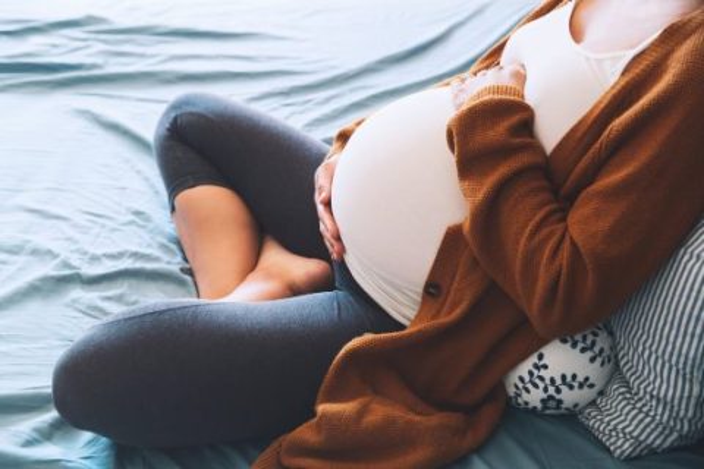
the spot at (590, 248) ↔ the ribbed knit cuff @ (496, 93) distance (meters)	0.28
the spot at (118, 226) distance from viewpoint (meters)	1.82
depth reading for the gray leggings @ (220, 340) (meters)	1.44
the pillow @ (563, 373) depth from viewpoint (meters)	1.41
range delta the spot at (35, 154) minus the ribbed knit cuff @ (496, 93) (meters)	0.51
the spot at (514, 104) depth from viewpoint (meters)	1.42
